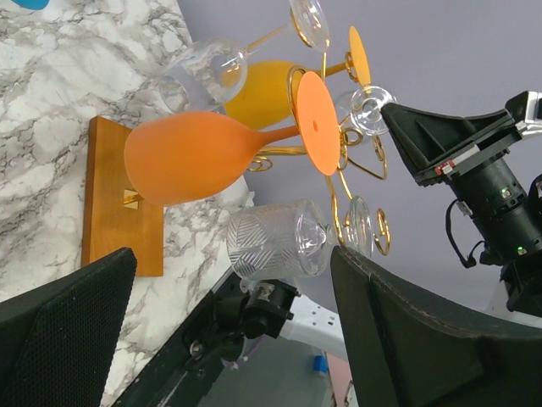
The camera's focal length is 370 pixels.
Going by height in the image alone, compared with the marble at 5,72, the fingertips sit lower.
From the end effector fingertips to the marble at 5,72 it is 42.1 cm.
